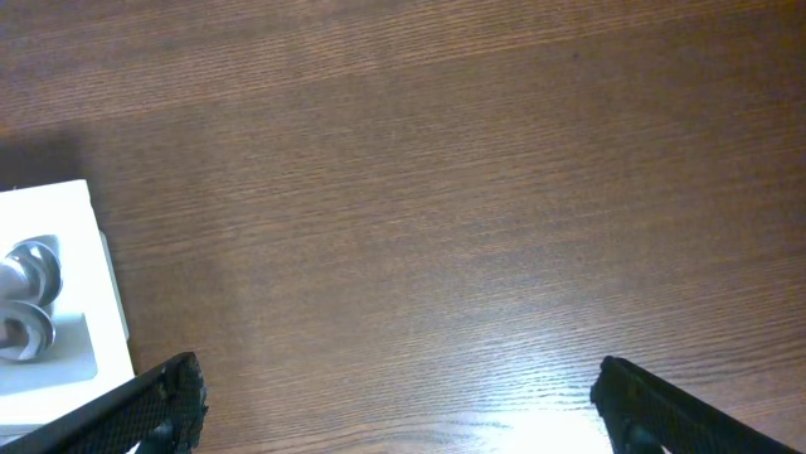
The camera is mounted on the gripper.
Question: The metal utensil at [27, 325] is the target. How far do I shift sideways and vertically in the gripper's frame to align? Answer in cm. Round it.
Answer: left by 23 cm and down by 9 cm

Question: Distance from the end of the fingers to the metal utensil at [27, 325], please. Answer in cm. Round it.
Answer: 28 cm

